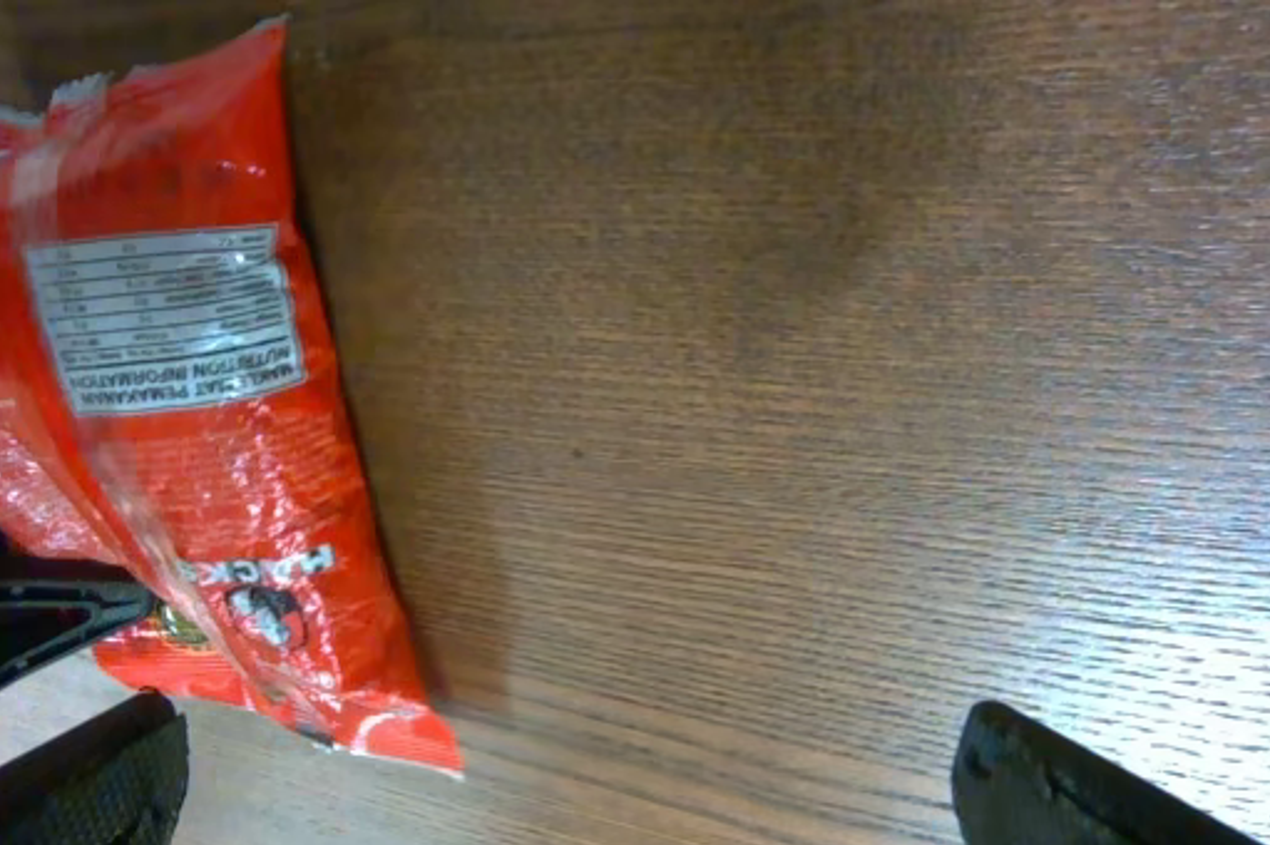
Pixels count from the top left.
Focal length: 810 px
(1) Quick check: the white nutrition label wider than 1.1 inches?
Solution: yep
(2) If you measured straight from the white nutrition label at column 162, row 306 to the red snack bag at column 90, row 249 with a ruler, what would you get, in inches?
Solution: 0.6
